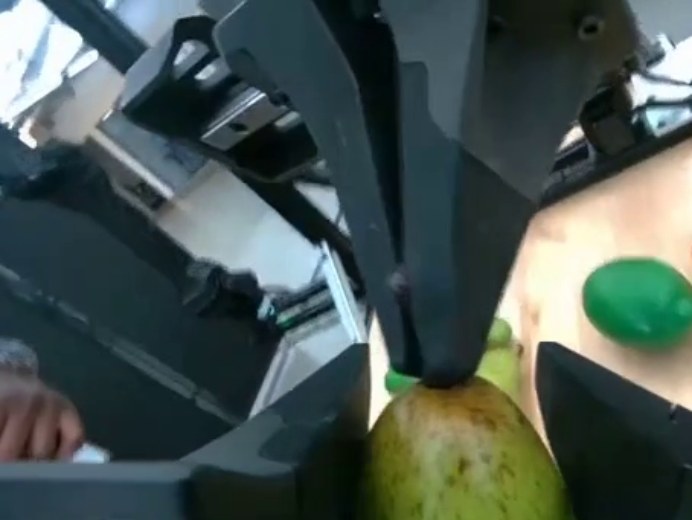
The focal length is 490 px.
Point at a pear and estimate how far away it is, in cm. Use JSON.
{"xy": [461, 490], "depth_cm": 6.9}
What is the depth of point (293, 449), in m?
0.062
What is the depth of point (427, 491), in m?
0.070
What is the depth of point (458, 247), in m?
0.080
